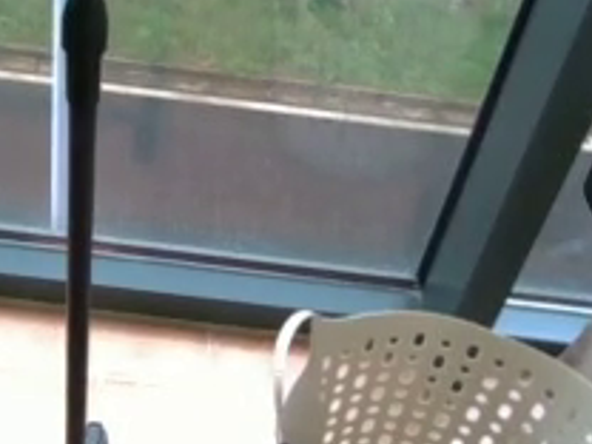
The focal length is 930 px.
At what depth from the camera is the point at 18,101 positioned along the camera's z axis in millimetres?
1405

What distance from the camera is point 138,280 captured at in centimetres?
146.1

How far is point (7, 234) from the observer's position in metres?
1.476

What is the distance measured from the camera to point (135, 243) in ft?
5.088

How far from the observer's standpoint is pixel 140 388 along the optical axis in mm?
1331

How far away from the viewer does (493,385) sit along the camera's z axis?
46.90 inches

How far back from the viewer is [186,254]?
1551mm

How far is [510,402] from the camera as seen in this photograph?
1.183 metres
